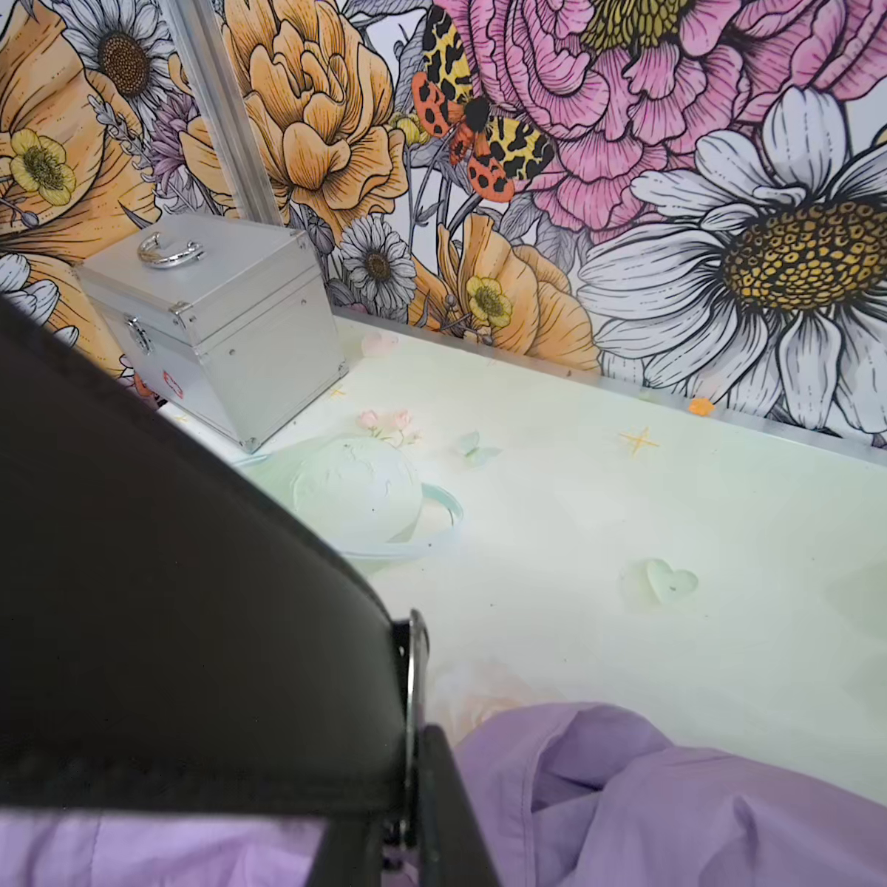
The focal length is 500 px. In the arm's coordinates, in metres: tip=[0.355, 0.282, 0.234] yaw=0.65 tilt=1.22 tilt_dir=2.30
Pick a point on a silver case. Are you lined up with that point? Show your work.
Silver case: pixel (222, 324)
Where the gripper would land if lowered straight down: (488, 884)
Gap right in the image ≈ -0.194 m
Gap up in the image ≈ 0.369 m
Image right, in the arm's axes = (cos(yaw), sin(yaw)) = (cos(0.65), sin(0.65)) = (0.796, 0.605)
Image up, in the arm's axes = (-sin(yaw), cos(yaw)) = (-0.605, 0.796)
Move = gap right × image right + gap up × image up = -0.194 × (0.796, 0.605) + 0.369 × (-0.605, 0.796) = (-0.378, 0.176) m
Target = tip + move = (0.355, 0.282) + (-0.378, 0.176) = (-0.023, 0.458) m
Distance to move = √((-0.378)² + 0.176²) = 0.417 m
Lined up (within 0.02 m)? 0.417 ≥ 0.02, so no
